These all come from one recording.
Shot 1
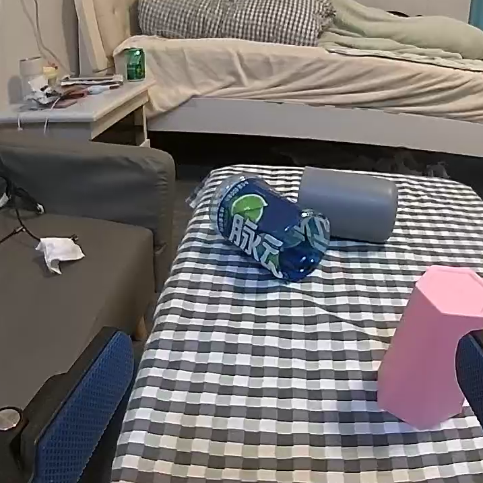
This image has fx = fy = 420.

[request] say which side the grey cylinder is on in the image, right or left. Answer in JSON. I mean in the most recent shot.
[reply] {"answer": "right"}
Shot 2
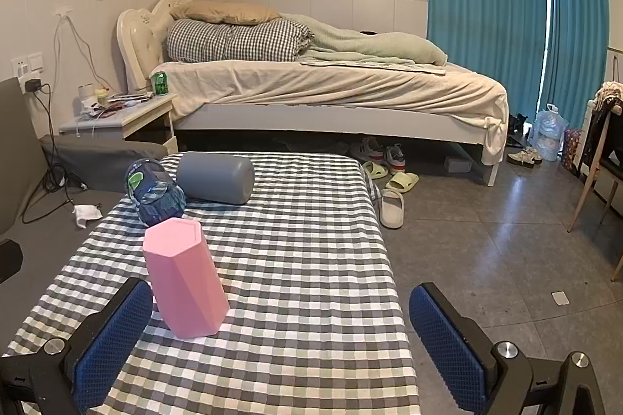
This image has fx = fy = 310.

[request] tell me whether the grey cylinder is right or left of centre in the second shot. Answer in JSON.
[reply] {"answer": "left"}
